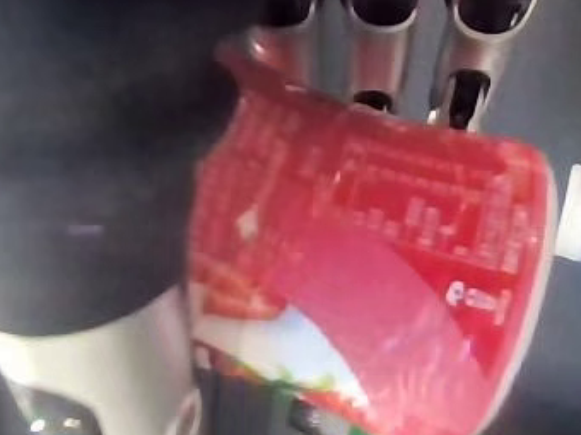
In this image, the depth of the red tub near 363,282 is roughly 8.7 cm.
In this image, the depth of the spot at 344,326 is roughly 8.7 cm.
In this image, the depth of the spot at 240,369 is roughly 9.1 cm.
In this image, the depth of the spot at 40,115 is roughly 4.4 cm.
